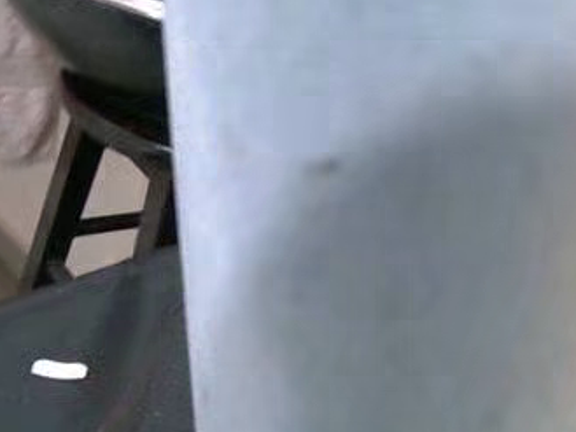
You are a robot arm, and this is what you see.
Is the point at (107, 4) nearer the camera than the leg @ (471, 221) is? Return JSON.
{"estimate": false}
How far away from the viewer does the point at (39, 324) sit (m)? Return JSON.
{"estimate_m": 0.331}
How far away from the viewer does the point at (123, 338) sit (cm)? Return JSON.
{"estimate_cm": 33.7}
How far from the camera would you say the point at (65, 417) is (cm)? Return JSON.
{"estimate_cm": 29.0}
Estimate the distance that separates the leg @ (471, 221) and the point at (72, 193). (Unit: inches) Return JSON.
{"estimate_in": 27.2}
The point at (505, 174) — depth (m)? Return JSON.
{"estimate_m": 0.045}
